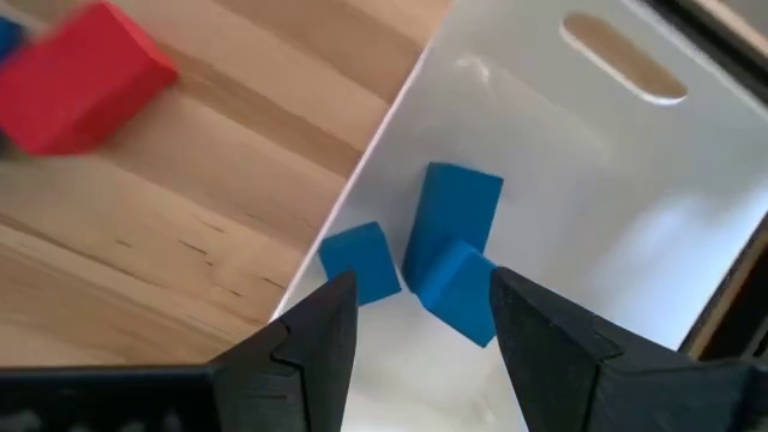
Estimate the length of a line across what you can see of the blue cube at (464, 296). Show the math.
Physical size ≈ 3.3 cm
Opposite edges: (447, 323), (488, 262)
Size in the image = sqrt((488 - 447)^2 + (323 - 262)^2) = 73 px
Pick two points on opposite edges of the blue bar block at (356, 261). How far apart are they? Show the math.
Physical size ≈ 3.5 cm
Opposite edges: (347, 231), (370, 302)
Size in the image = sqrt((370 - 347)^2 + (302 - 231)^2) = 75 px
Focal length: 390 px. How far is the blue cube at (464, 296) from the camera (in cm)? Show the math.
Depth = focal length * physical size / size in the image = 390 * 3.3 / 73 = 17.6 cm
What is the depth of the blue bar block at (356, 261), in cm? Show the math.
Depth = focal length * physical size / size in the image = 390 * 3.5 / 75 = 18.2 cm
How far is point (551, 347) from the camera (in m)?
0.073
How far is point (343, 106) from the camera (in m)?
0.196
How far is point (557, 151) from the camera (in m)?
0.215
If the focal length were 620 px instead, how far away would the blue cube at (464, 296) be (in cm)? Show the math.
Depth = focal length * physical size / size in the image = 620 * 3.3 / 73 = 28.0 cm
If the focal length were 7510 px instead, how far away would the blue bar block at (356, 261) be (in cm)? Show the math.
Depth = focal length * physical size / size in the image = 7510 * 3.5 / 75 = 350.5 cm
